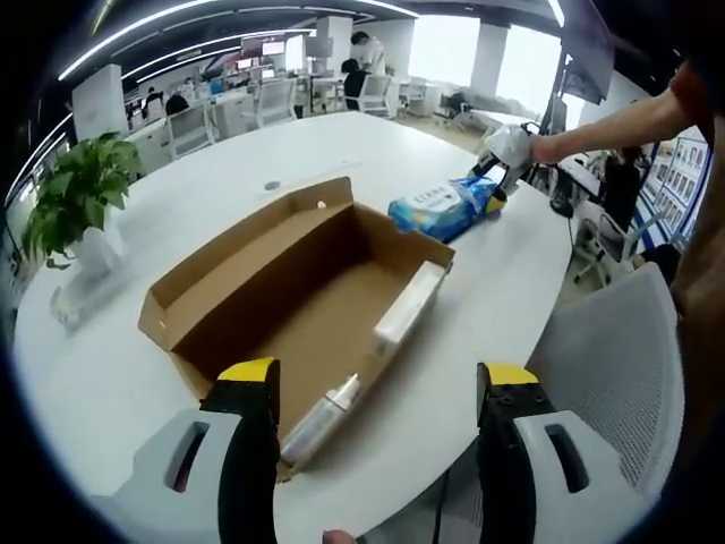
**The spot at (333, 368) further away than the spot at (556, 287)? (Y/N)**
N.

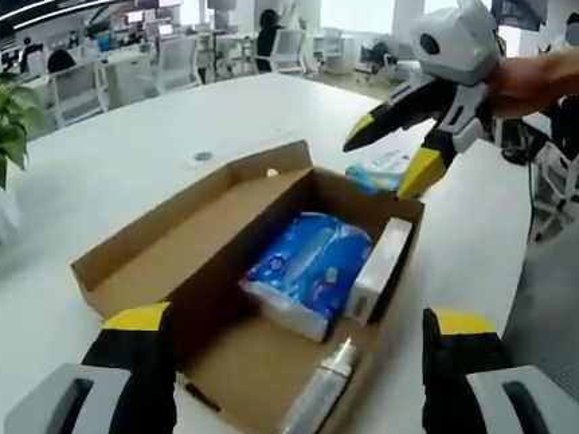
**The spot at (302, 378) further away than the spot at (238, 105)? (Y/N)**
N.

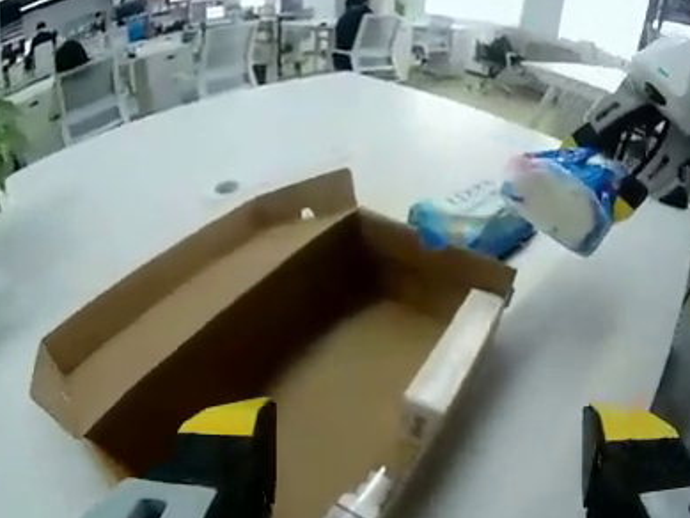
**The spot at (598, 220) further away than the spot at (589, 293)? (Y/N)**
N.

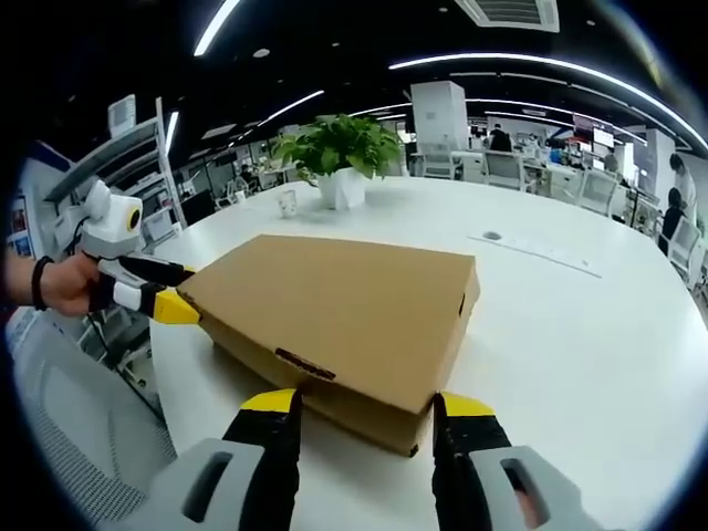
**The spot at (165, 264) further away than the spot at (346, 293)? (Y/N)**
Y.

